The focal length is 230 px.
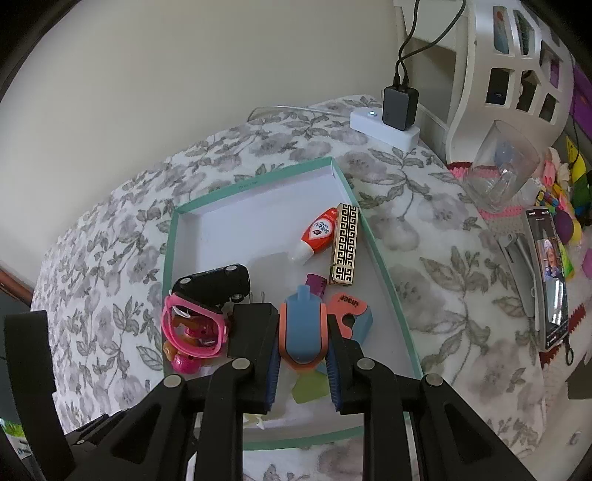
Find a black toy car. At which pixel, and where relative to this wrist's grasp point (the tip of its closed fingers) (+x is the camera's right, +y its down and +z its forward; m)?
(215,283), offset (-0.076, -0.016, 0.063)

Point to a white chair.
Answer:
(511, 56)

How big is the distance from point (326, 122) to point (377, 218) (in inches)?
9.51

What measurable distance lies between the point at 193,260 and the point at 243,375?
0.24 meters

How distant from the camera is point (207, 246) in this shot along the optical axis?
0.28 metres

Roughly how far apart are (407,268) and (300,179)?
177mm

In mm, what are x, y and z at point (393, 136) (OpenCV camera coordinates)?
(146, -194, 295)

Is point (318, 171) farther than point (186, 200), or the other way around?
point (186, 200)

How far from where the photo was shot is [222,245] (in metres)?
0.27

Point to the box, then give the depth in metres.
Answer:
(168,252), 0.255 metres

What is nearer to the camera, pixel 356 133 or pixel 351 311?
pixel 351 311

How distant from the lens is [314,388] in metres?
0.17

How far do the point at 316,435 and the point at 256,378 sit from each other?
0.13 metres

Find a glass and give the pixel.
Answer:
(500, 167)

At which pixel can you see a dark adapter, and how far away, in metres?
[400, 107], 0.249 metres

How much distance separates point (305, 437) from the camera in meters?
0.15

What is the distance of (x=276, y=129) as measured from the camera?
38.2cm

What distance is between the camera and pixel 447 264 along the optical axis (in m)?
0.21

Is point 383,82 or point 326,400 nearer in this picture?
point 326,400

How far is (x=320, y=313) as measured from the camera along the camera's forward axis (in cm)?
11.1

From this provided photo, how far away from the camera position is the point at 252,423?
6.67 inches

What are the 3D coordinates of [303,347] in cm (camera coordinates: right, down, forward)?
(0.2, 4.1, 10.1)

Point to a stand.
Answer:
(520,276)
